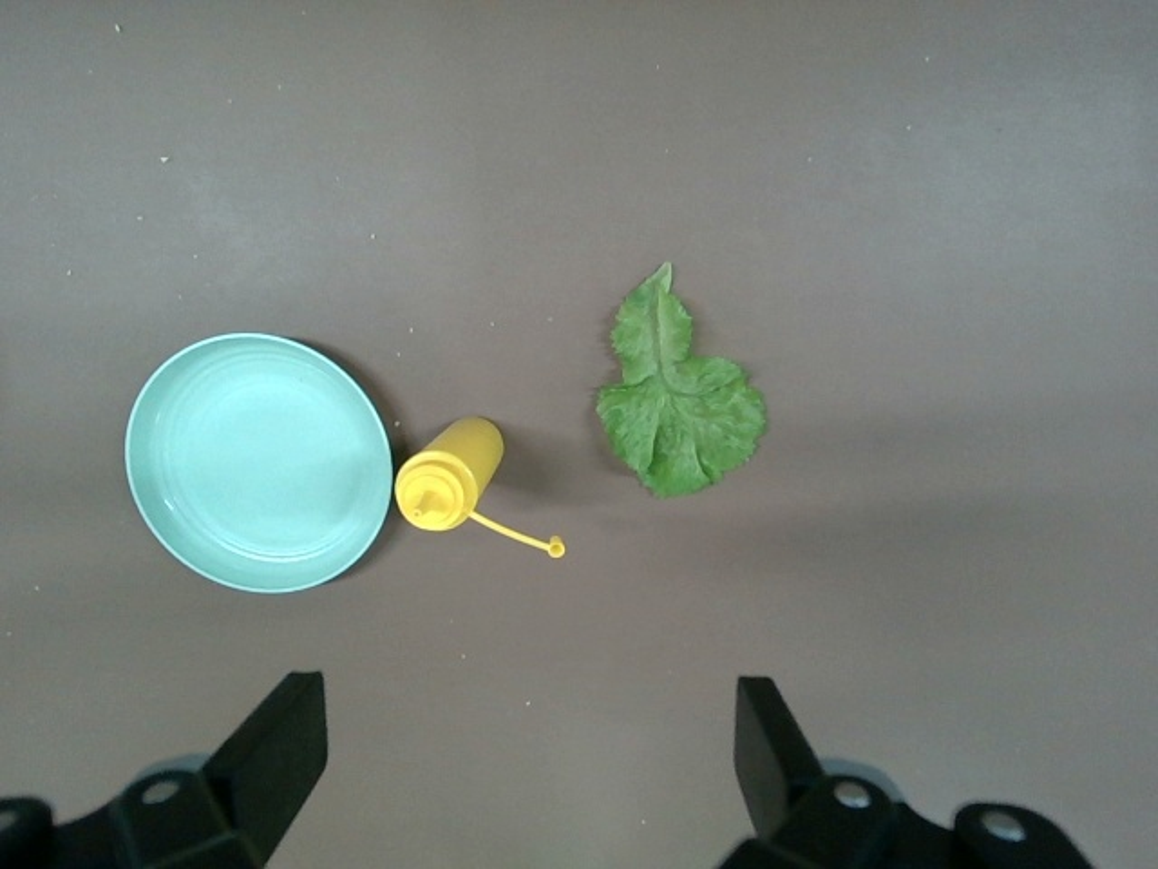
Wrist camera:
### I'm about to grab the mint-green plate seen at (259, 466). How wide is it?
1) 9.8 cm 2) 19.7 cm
2

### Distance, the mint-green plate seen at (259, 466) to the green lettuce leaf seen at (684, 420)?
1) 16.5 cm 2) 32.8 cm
2

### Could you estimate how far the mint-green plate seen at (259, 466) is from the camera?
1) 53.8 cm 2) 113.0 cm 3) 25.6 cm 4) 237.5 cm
1

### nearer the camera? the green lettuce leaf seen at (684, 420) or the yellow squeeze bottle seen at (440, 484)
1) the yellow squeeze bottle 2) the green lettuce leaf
1

